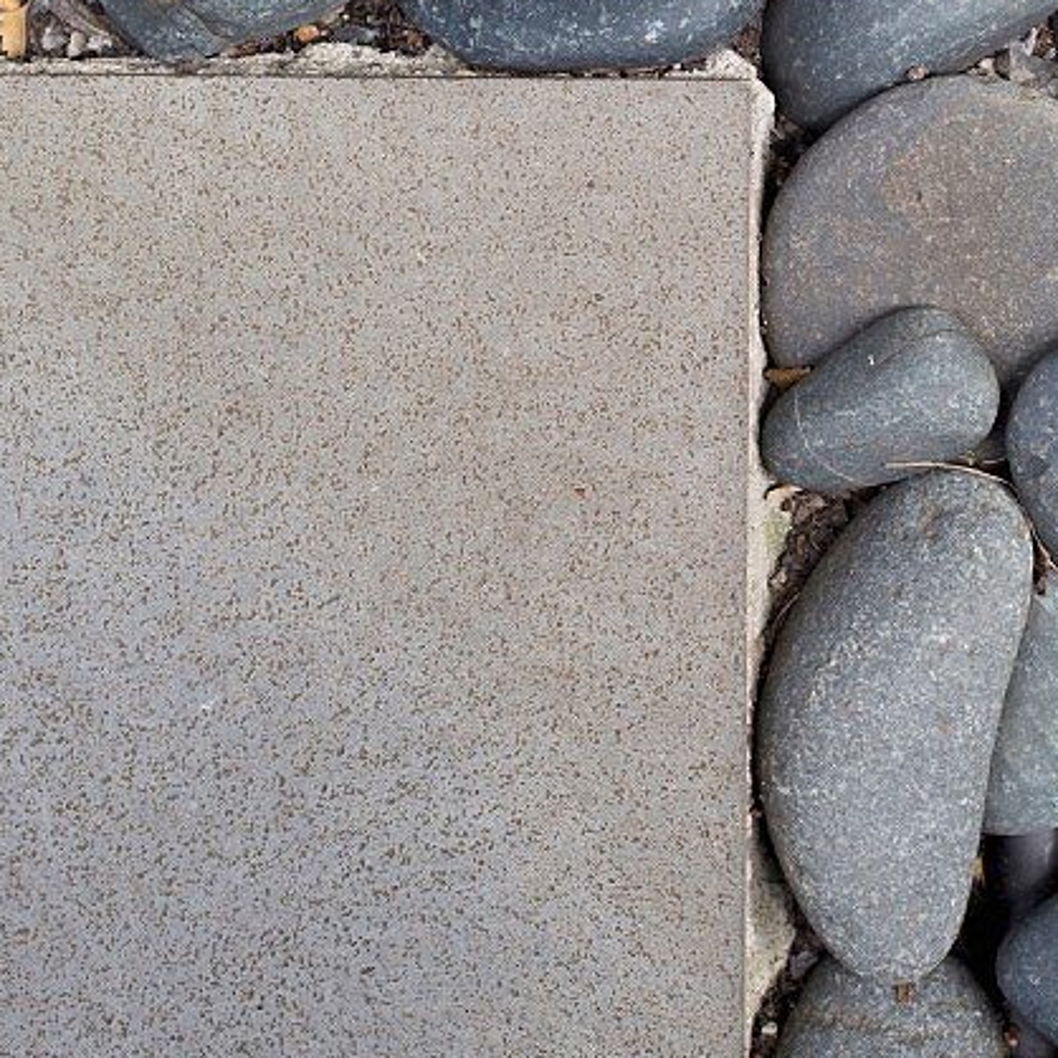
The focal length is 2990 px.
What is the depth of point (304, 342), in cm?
67.5
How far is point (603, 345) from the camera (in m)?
0.67
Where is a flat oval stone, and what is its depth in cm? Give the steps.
Location: (892, 717)
Endpoints: (846, 968), (935, 472)
Span in pixels = √((935 − 846)² + (968 − 472)²) = 504 px
Physical span ≈ 11.3 cm
Distance = focal length × physical span ÷ span in pixels = 2990 × 11.3 ÷ 504 = 67.0 cm
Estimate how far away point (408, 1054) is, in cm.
67.4
